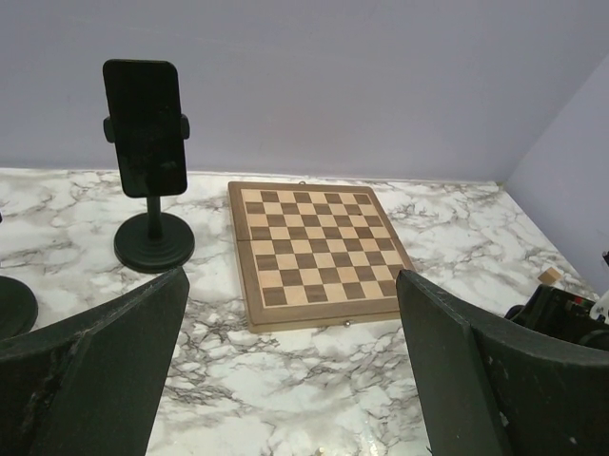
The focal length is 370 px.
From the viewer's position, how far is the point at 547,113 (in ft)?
2.755

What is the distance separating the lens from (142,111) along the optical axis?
1.278 feet

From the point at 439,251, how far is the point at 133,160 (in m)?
0.553

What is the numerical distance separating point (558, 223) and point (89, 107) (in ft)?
3.208

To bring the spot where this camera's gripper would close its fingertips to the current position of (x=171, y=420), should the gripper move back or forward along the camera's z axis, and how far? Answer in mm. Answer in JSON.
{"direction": "forward", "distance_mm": 253}

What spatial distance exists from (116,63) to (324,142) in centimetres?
43.2

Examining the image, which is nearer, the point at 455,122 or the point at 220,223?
the point at 220,223

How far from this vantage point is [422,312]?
0.119 m

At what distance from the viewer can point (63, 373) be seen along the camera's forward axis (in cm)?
7.5

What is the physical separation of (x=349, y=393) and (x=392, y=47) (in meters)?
0.549

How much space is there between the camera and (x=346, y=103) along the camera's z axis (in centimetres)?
68.1

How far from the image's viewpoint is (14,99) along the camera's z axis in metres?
0.531

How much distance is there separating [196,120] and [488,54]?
0.546 m

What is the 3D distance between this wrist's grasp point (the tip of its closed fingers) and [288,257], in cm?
42.5

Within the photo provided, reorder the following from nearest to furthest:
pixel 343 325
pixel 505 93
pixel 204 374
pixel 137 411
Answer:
pixel 137 411
pixel 204 374
pixel 343 325
pixel 505 93

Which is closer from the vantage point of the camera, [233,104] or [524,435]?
[524,435]

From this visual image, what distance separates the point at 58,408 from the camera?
0.074 m

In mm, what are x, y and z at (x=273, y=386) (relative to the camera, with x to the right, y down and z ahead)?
(-41, 189, 457)

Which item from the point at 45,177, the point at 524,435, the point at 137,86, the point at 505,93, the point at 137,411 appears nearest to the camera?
the point at 524,435

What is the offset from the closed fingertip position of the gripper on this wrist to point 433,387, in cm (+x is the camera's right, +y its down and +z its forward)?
(4.3, 2.7, -4.1)

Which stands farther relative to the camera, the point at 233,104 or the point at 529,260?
the point at 529,260

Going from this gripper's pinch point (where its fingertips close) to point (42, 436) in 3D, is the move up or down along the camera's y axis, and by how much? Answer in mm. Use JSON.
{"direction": "down", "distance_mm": 20}

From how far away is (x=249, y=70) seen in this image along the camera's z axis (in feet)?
1.943

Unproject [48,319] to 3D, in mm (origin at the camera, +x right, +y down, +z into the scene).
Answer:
(-311, 105, 443)

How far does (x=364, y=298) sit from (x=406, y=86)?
405 mm

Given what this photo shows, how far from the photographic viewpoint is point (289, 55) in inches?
23.27

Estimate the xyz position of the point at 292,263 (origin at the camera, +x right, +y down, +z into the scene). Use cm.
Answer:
(-2.2, 4.7, 56.8)
